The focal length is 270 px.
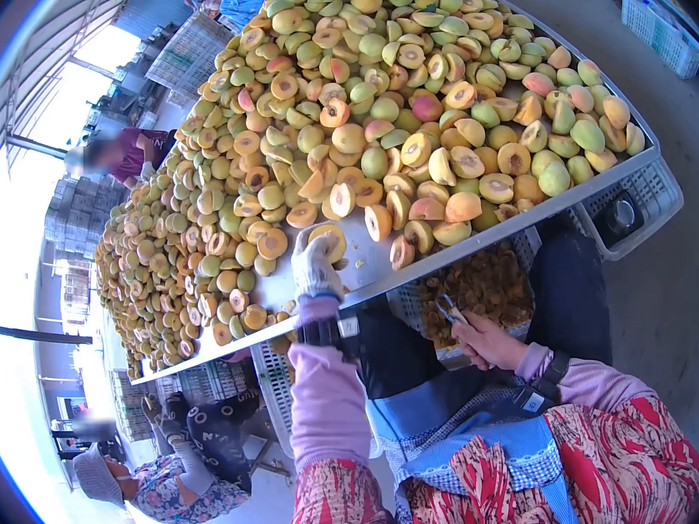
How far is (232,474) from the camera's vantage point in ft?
2.299

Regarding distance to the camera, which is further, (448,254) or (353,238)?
(353,238)

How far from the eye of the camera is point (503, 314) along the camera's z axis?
0.621 m

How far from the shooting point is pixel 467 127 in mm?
374

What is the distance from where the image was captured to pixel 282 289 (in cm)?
58.3

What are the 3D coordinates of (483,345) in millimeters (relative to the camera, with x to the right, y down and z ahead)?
(183, 114, 322)

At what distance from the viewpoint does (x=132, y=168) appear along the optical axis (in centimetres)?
138.1

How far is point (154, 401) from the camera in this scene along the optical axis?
0.859 meters

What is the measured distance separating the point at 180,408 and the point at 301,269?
4.149 feet

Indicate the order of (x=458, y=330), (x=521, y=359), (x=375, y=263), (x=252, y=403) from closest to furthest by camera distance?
1. (x=521, y=359)
2. (x=458, y=330)
3. (x=375, y=263)
4. (x=252, y=403)

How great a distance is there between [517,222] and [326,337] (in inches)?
12.30

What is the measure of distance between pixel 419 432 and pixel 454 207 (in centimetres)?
34.9

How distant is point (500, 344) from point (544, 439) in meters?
0.157

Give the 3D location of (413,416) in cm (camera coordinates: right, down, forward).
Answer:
(9.7, 24.2, 36.1)

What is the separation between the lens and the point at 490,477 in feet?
0.523

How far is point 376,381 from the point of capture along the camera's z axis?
15.14 inches

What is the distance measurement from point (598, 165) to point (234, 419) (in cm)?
119.9

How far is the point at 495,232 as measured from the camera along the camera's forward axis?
0.336 meters

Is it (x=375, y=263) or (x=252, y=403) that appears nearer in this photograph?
(x=375, y=263)

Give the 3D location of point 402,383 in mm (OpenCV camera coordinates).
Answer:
(79, 187, 377)

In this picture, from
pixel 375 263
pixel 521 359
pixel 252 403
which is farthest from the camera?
pixel 252 403

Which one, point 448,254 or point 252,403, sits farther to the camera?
point 252,403

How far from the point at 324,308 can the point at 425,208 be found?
21.0cm
